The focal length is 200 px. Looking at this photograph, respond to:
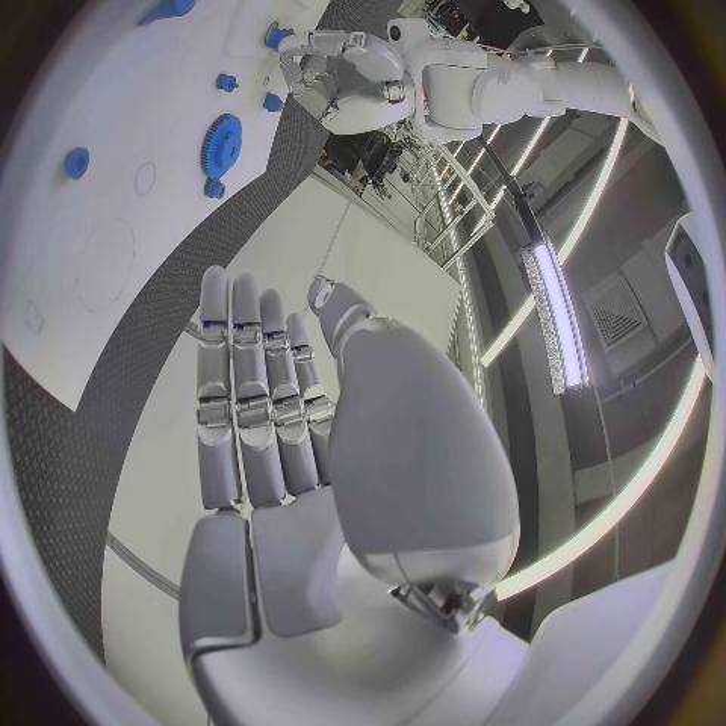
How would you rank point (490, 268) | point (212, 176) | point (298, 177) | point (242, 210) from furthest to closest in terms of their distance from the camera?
point (490, 268) > point (298, 177) > point (242, 210) > point (212, 176)

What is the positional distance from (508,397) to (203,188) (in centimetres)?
274.4

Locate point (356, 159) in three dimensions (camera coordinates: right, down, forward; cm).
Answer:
(0.0, -146.9, 149.8)

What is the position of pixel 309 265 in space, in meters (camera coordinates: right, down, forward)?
(-0.309, -0.518, 1.274)

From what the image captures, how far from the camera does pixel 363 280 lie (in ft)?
4.211

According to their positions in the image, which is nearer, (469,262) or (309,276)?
(309,276)

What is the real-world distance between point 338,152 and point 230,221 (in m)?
1.769

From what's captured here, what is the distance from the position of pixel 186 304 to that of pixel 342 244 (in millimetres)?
1154

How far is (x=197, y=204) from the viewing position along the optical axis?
0.577ft

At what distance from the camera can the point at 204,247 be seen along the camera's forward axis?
249mm

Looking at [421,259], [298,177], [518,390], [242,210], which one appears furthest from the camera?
[518,390]

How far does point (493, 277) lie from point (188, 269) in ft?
10.688

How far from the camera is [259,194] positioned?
343 millimetres

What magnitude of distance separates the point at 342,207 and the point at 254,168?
1.126 metres

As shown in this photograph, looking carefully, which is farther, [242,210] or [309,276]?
[309,276]

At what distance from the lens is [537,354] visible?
1.803 meters

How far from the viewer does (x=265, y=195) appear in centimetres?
37.6

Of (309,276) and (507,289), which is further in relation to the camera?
(507,289)

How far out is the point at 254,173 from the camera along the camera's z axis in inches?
10.71

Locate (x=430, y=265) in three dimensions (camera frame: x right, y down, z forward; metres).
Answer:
(0.487, -0.516, 1.238)

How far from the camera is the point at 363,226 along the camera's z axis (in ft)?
4.032

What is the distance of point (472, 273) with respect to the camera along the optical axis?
2.724 metres

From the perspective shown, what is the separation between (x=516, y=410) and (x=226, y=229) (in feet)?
8.800
